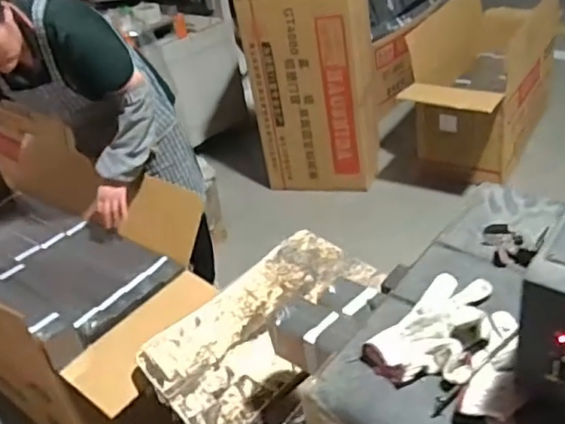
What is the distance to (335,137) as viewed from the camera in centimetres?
276.3

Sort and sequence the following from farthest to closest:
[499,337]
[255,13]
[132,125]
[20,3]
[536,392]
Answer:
[255,13], [132,125], [20,3], [499,337], [536,392]

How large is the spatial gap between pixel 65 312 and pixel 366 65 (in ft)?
5.530

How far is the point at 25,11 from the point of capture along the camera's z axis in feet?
5.250

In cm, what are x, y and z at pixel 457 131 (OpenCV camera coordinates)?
(78.7, -36.3, 260.1)

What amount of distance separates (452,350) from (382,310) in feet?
0.453

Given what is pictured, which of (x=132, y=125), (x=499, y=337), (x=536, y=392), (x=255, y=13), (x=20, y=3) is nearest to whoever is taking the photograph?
(x=536, y=392)

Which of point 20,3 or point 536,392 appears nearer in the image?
point 536,392

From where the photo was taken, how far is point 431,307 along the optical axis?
2.665 feet

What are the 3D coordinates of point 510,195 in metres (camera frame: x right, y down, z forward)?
(0.399, -0.028, 1.014)

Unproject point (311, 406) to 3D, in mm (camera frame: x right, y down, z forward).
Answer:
(36, 237, 745)

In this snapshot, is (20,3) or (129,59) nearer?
(20,3)

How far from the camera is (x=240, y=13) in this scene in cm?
262.5

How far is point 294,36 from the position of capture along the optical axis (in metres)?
2.572

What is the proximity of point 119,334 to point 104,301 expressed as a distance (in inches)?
4.27

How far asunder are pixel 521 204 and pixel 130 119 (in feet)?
3.908

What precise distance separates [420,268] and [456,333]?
0.550ft

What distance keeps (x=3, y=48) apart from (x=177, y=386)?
946 millimetres

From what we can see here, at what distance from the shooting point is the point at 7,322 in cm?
151.0

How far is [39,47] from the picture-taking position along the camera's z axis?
1.658 metres

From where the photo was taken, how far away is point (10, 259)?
1925 mm

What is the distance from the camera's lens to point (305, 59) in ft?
8.540

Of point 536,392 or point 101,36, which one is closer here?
point 536,392
